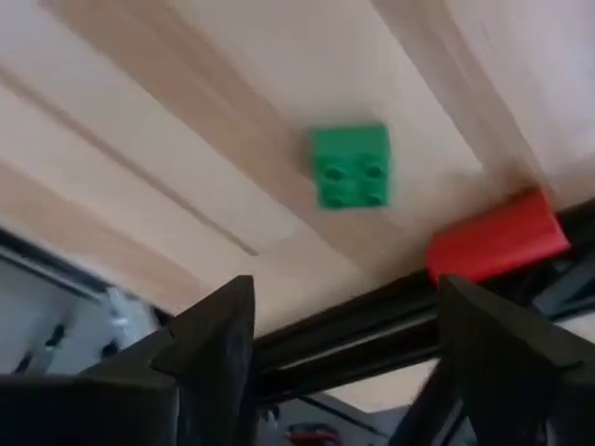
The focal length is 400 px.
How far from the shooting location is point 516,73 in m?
0.15

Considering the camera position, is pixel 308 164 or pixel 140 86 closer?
pixel 140 86

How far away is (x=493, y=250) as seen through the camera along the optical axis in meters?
0.19

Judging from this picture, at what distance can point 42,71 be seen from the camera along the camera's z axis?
0.16m

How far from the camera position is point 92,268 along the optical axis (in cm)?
26.0

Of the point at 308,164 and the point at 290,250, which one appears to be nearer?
the point at 308,164

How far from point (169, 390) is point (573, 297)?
229 millimetres

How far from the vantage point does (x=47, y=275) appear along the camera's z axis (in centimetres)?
26.9

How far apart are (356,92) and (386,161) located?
1.22 inches

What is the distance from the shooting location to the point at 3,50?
15.9cm

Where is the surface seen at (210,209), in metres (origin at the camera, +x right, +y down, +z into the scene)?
(-0.047, -0.007, 0.217)

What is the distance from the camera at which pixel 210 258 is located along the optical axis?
0.808 ft

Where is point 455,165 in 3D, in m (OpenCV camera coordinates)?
(0.075, -0.027, 0.188)

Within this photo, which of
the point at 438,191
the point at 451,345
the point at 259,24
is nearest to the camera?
the point at 451,345

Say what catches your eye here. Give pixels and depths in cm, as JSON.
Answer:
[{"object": "loose green block", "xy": [351, 167], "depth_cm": 17.2}]

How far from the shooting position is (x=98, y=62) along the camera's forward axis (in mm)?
160

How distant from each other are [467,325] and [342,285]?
0.17m

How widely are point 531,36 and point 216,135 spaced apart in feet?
0.43
